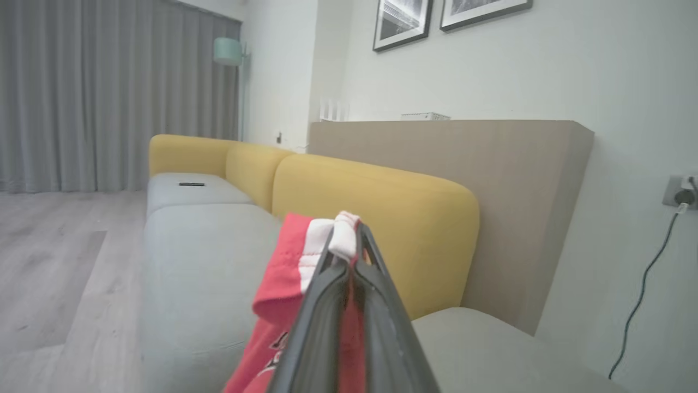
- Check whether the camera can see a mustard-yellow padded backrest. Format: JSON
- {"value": true}
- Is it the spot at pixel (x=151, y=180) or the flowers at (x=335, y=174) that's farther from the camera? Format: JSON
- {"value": null}
